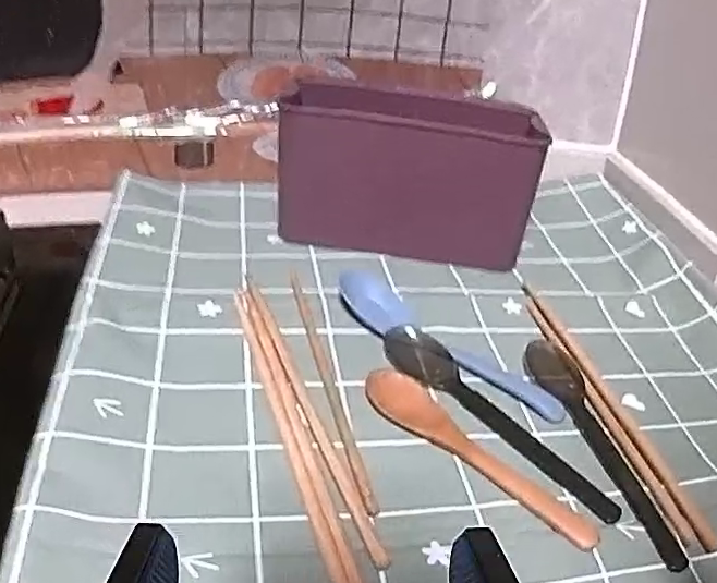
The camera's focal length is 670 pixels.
> Is it the spot at pixel x=325, y=476 or the spot at pixel x=484, y=137 that's farther from the camera?
spot at pixel x=484, y=137
> Depth to the spot at pixel x=85, y=544, please. In centimeters, please. Number only.
24.4
> Tell me if the spot at pixel x=649, y=573 is beyond 50 centimetres from the camera. Reply YES or NO.
NO
